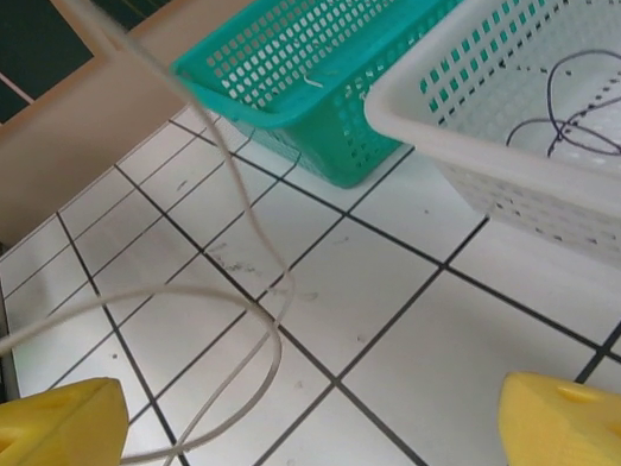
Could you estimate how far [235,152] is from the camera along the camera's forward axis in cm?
52.2

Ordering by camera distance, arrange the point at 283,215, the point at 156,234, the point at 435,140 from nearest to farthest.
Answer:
1. the point at 435,140
2. the point at 283,215
3. the point at 156,234

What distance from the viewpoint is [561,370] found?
23.3 centimetres

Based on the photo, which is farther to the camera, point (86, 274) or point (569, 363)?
point (86, 274)

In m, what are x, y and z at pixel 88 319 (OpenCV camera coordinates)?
(-0.208, 0.080, 0.433)

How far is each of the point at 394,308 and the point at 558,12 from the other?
0.241 meters

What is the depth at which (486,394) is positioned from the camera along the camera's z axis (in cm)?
24.1

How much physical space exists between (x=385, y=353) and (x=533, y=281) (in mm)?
95

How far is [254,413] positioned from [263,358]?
0.037 metres

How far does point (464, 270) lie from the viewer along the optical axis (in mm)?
295

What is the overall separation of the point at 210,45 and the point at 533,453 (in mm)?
494

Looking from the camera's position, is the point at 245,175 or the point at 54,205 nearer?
the point at 245,175

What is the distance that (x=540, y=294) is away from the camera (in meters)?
0.263

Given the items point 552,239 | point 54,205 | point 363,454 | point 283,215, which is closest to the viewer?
point 363,454

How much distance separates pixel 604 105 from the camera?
0.326 meters

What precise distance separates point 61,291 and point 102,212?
0.121 m

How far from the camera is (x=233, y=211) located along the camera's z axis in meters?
0.448

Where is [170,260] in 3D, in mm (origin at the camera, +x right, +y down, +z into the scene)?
(-132, 26, 439)

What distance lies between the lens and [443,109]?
0.975ft

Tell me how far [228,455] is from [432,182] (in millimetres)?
236

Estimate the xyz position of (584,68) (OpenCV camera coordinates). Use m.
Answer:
(0.206, -0.123, 0.351)

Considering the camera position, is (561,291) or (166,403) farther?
(166,403)

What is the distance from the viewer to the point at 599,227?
215 millimetres
